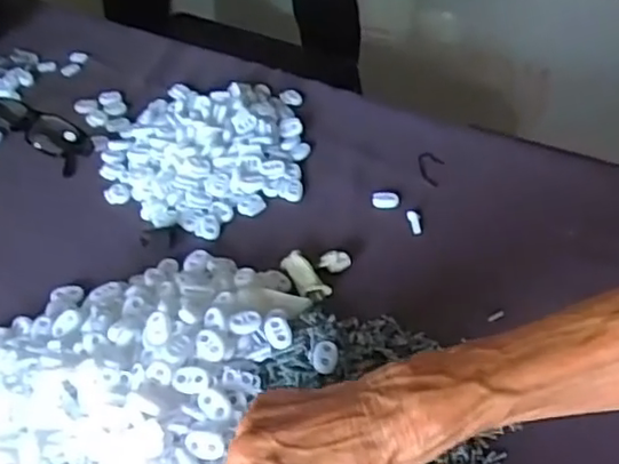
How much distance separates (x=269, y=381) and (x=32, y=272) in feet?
0.707

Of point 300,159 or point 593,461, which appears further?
point 300,159

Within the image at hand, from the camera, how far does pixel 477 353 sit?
1.077 ft

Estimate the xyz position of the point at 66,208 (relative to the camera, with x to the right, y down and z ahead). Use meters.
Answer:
(-0.200, -0.019, 0.576)

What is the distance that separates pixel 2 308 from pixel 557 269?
40.3cm

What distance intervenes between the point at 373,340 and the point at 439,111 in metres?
1.798

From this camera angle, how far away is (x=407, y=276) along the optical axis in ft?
1.664

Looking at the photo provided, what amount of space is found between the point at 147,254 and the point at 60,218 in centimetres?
9.0

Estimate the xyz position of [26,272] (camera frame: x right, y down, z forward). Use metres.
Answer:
(-0.213, 0.031, 0.526)

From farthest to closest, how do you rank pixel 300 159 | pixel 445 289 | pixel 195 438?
pixel 300 159 → pixel 445 289 → pixel 195 438

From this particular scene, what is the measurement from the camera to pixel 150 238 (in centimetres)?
53.9

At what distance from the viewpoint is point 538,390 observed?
1.017ft

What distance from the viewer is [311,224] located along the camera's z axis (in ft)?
1.820

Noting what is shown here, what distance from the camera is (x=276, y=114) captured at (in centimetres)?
64.8

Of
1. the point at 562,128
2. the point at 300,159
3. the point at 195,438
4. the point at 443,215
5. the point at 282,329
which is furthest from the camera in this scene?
the point at 562,128

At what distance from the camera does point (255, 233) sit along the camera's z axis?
55.0 centimetres

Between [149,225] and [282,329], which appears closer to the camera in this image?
[282,329]

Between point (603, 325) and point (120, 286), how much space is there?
31.3 centimetres

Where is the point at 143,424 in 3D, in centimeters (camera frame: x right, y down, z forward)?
(-9.2, 10.7, 38.9)

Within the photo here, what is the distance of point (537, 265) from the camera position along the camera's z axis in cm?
51.6

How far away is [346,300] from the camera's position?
48.9 cm

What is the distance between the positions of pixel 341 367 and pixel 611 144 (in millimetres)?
1884

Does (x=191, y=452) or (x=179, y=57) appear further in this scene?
(x=179, y=57)
